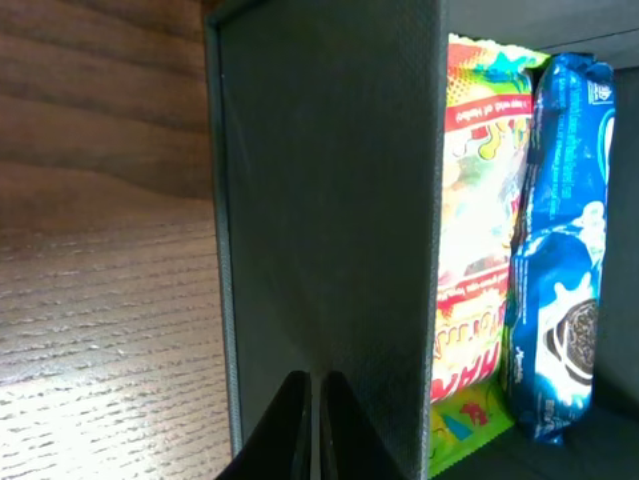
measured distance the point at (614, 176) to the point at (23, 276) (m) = 0.240
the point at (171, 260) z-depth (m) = 0.127
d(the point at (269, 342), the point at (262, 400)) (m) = 0.023
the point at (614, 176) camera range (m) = 0.207
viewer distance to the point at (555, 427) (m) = 0.205
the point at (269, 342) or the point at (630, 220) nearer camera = point at (269, 342)
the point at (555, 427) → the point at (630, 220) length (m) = 0.104
